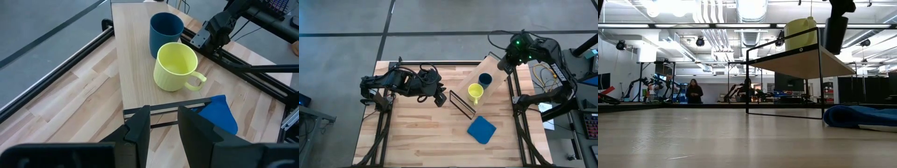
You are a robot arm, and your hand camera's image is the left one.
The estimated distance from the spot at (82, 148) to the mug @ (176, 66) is three hundred fifty-nine millimetres.
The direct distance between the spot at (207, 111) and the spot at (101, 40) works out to four hundred eighty-seven millimetres.
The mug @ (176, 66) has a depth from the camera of three hundred seventy-nine millimetres.
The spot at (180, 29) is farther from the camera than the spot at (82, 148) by three hundred twenty-nine millimetres.
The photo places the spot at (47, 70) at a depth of one thousand four hundred fifty-one millimetres.
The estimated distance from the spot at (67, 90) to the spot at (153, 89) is three hundred thirteen millimetres.
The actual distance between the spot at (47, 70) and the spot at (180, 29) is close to one thousand five hundred twenty-three millimetres.
